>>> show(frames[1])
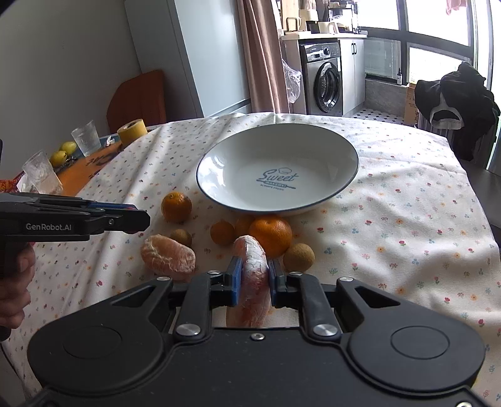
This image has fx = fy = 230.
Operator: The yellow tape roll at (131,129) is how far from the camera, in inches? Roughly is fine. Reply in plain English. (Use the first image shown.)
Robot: 21 inches or so.
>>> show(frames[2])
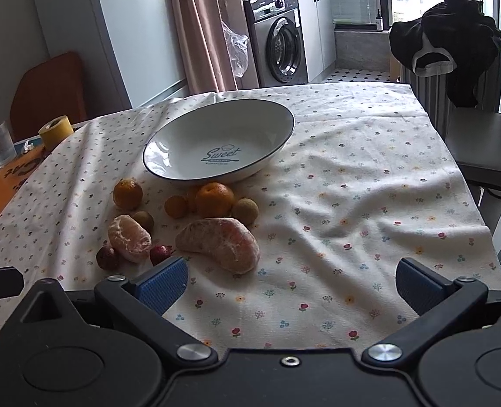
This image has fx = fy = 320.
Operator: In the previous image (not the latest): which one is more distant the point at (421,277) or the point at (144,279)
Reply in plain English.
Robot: It would be the point at (144,279).
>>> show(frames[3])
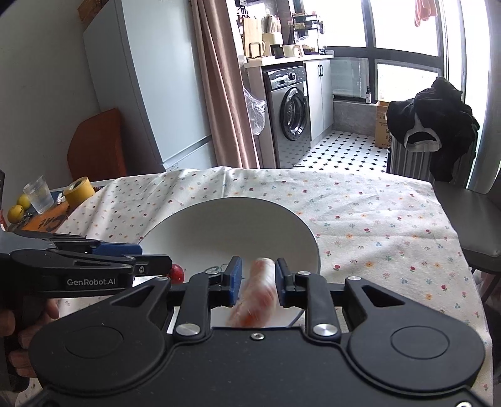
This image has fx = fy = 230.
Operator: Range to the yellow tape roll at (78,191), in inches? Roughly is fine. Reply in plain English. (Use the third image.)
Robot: The camera is 17 inches from the yellow tape roll at (78,191).
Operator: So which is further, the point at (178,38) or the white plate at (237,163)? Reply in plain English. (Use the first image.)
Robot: It would be the point at (178,38).
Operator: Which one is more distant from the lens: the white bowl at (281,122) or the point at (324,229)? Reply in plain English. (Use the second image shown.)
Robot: The white bowl at (281,122) lies farther out.
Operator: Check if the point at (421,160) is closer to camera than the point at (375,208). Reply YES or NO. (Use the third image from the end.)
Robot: NO.
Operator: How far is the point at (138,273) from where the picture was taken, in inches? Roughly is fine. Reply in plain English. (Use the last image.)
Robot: 6 inches.
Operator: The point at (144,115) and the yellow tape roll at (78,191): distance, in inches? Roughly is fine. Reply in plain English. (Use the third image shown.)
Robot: Best guess: 21 inches.
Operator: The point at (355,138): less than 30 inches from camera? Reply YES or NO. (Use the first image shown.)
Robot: YES.
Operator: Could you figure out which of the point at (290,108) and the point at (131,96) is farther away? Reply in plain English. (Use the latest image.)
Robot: Probably the point at (290,108).
